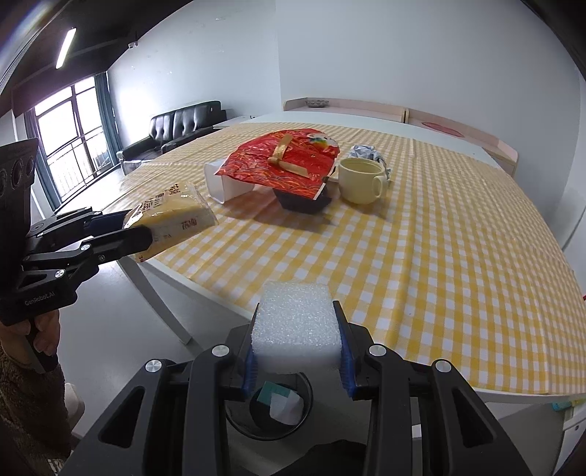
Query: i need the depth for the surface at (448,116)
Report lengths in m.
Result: 1.223 metres
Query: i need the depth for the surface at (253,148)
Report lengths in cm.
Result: 29.6 centimetres
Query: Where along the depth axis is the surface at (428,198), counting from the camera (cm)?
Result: 34.1 centimetres
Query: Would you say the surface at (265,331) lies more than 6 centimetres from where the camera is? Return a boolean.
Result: true
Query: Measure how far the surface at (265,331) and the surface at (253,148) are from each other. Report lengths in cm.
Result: 27.8 centimetres
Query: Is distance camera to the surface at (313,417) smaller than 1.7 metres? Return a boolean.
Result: true
